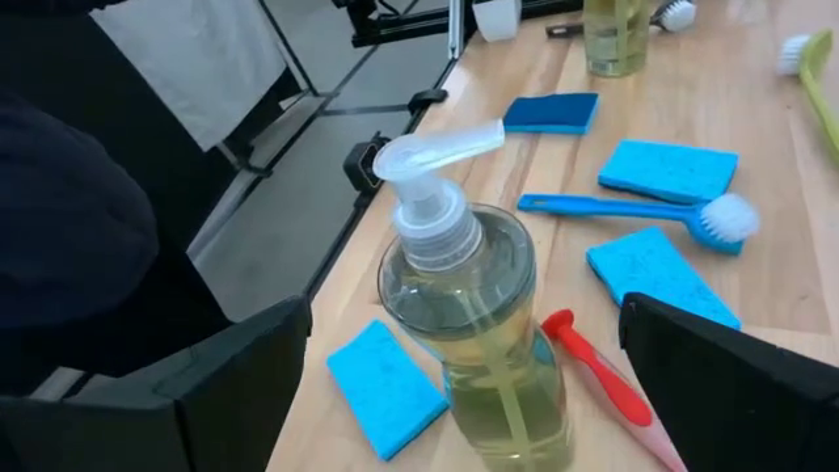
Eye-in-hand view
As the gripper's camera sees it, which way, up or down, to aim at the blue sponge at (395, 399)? Down
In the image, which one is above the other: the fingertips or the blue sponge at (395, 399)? The fingertips
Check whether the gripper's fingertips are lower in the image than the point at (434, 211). Yes
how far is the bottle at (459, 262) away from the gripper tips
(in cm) Approximately 4.0 centimeters
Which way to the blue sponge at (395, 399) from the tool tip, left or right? Left
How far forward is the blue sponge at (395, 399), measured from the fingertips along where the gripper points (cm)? Approximately 16.8 centimeters
